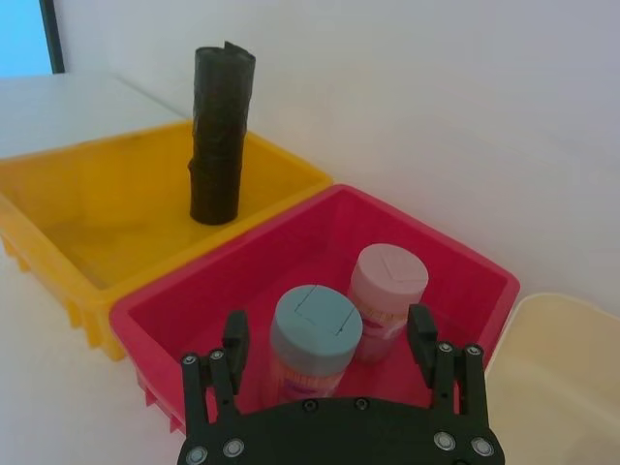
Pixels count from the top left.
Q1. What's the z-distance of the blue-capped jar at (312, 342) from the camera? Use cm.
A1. 20.0

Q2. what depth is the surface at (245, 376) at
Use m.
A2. 0.266

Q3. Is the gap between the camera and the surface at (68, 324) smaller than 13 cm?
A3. no

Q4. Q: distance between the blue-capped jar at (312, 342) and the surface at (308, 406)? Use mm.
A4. 89

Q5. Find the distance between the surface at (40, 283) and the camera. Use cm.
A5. 29.5

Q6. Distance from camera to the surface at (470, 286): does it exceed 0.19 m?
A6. yes

